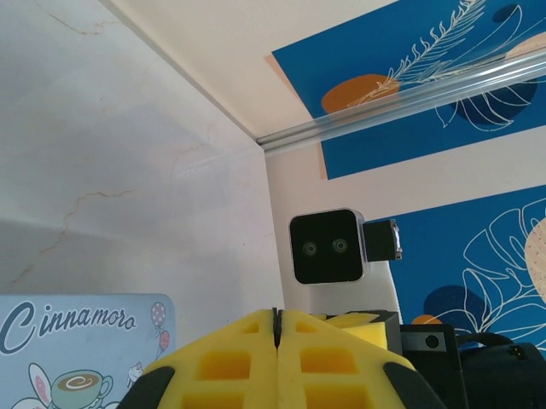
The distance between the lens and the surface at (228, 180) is 0.57 m.
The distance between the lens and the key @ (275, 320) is 0.08 m.
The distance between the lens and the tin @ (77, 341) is 0.18 m.
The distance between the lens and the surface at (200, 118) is 0.53 m.
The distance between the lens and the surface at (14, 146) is 0.25 m.
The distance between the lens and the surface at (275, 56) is 0.56 m.
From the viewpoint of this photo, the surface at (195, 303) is 0.41 m away.
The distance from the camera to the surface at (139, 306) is 0.23 m.
